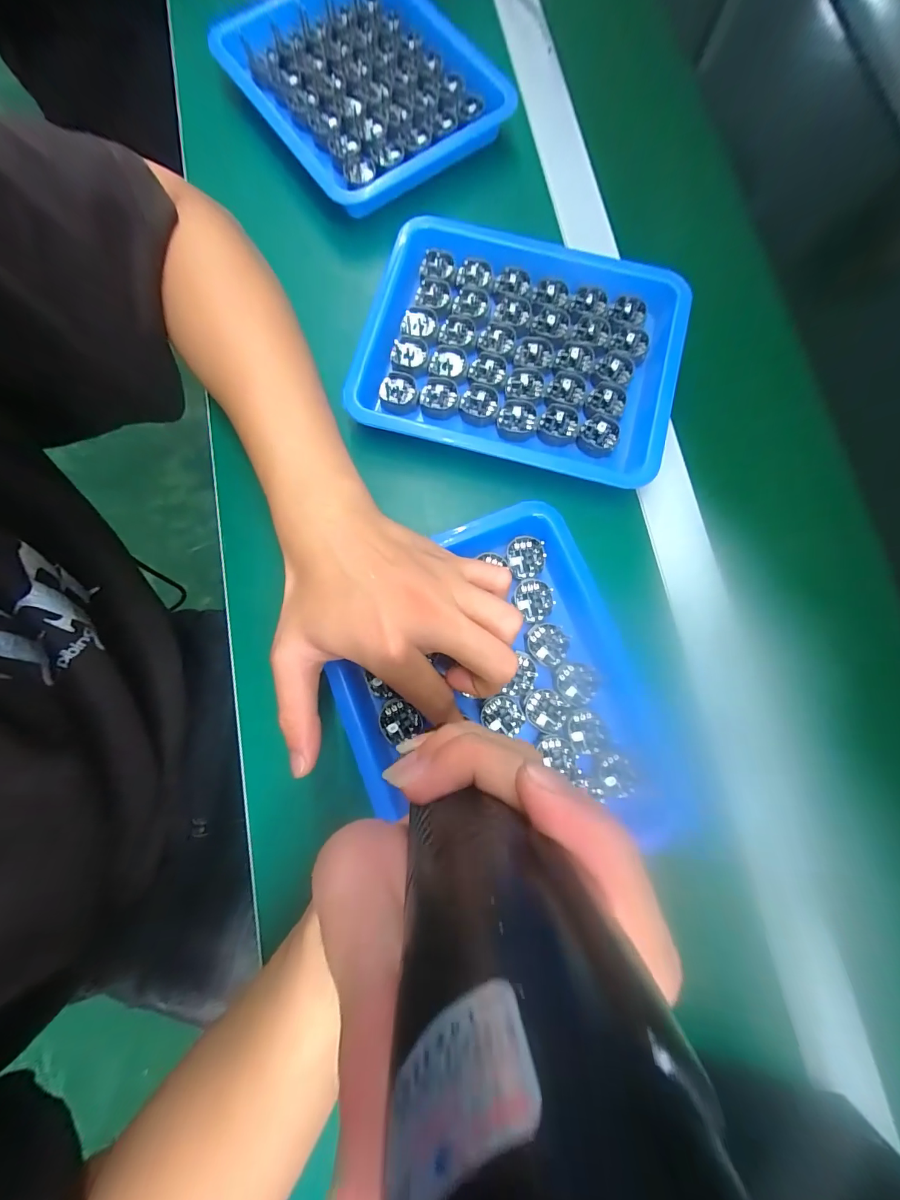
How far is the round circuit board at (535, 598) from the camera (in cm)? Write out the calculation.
Edges: (533, 578), (533, 624)
Physical size ≈ 3.0 cm
Apparent size = 624 − 578 = 46 px
Focal length ≈ 420 px
Distance = focal length × physical size ÷ apparent size = 420 × 3.0 ÷ 46 = 27.4 cm
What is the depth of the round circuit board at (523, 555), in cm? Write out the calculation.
Edges: (524, 535), (524, 580)
Physical size ≈ 3.0 cm
Apparent size = 580 − 535 = 45 px
Distance = focal length × physical size ÷ apparent size = 420 × 3.0 ÷ 45 = 28.0 cm
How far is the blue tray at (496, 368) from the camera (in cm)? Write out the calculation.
Edges: (368, 315), (676, 388)
Physical size ≈ 22.9 cm
Apparent size = √((676 − 368)² + (388 − 315)²) = 317 px
Distance = focal length × physical size ÷ apparent size = 420 × 22.9 ÷ 317 = 30.3 cm
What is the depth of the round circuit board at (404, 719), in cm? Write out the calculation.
Edges: (389, 699), (410, 740)
Physical size ≈ 2.9 cm
Apparent size = √((410 − 389)² + (740 − 699)²) = 46 px
Distance = focal length × physical size ÷ apparent size = 420 × 2.9 ÷ 46 = 26.5 cm
